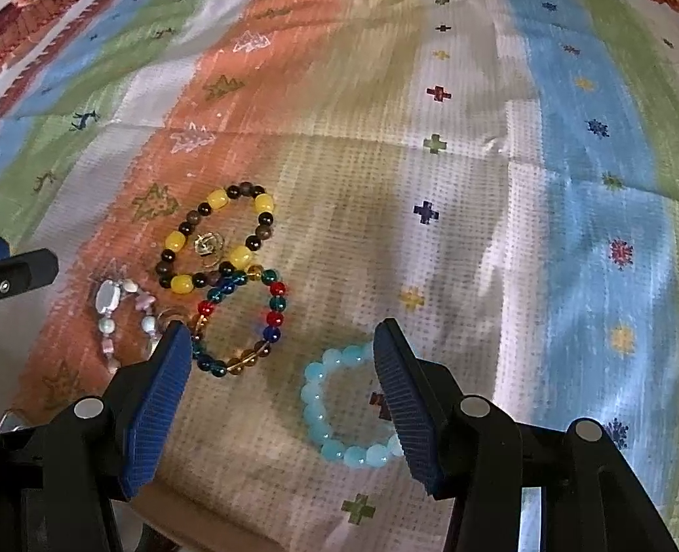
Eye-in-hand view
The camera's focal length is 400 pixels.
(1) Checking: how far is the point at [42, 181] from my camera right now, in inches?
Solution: 11.5 in or so.
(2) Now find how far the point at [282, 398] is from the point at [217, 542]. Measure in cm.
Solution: Estimated: 9.1 cm.
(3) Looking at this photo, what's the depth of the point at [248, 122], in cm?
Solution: Around 30.1 cm.
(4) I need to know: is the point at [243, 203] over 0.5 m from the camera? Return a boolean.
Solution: False
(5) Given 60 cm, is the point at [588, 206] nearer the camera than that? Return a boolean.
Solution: True
